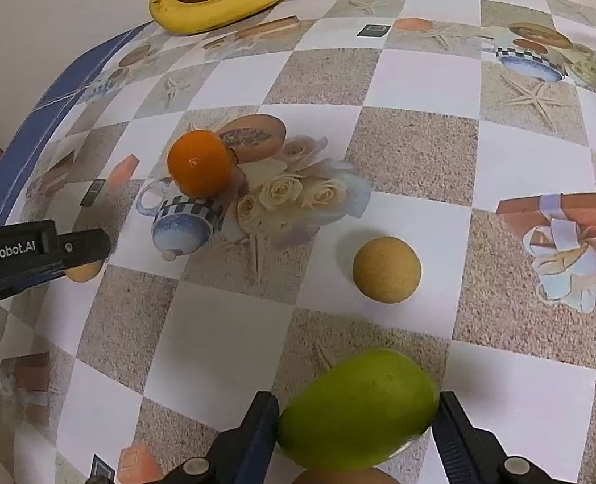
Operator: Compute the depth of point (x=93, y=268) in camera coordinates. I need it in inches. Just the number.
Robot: 7.4
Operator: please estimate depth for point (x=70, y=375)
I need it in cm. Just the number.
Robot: 17.1
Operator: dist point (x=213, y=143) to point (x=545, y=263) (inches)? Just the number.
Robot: 6.5
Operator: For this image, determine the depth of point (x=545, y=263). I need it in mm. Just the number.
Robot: 121
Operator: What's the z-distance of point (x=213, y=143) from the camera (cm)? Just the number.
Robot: 16.9
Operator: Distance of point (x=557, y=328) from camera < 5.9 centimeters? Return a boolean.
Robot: False
